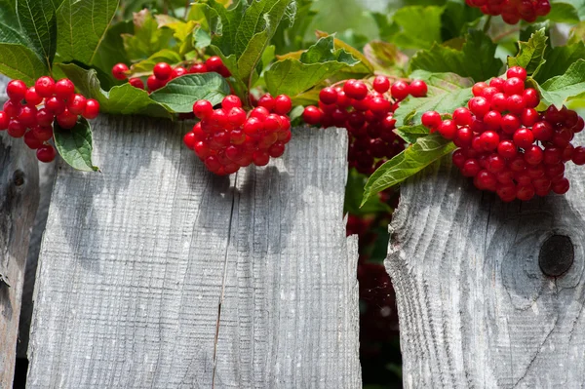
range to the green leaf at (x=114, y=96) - 20.2 in
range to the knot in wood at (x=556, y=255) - 19.9 in
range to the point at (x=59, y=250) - 19.7 in
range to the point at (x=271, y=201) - 20.3 in
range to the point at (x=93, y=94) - 20.5 in
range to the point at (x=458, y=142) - 19.6 in
